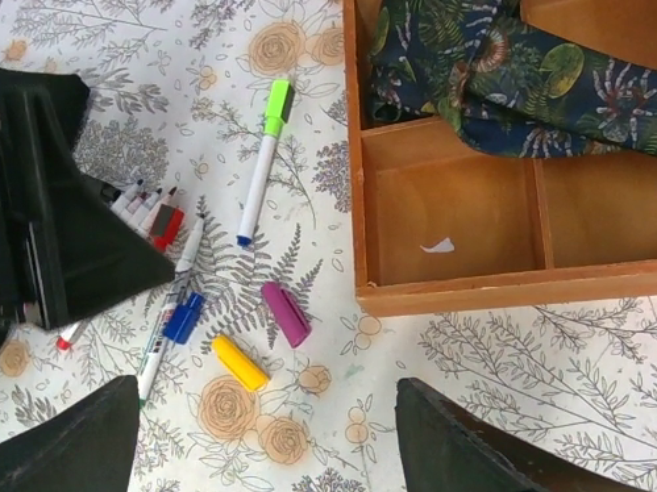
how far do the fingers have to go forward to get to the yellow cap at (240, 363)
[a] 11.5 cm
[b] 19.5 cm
[a] 11.5 cm
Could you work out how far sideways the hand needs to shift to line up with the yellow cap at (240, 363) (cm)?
Left 1.7 cm.
